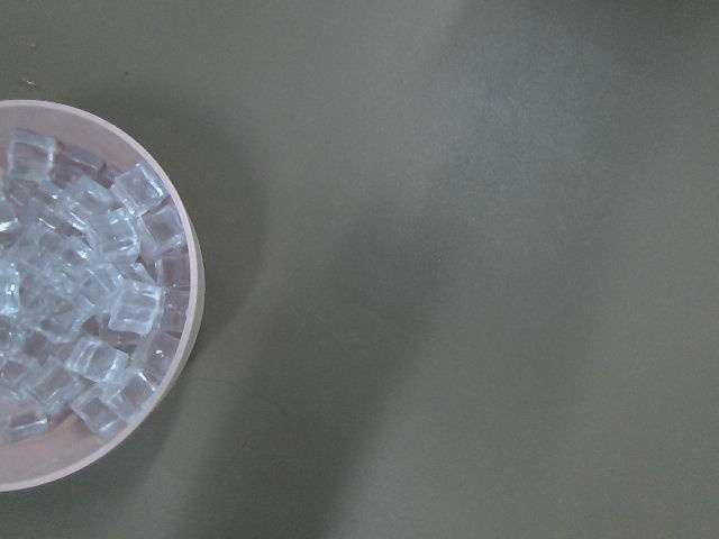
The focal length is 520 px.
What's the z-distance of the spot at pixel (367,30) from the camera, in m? About 0.379 meters from the camera.
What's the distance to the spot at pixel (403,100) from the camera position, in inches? Roughly 14.7 inches from the viewpoint.
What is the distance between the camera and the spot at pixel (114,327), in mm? Roughly 296 millimeters.
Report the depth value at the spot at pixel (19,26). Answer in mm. It's 386 millimeters away.
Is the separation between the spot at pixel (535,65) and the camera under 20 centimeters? No
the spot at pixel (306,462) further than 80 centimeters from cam No
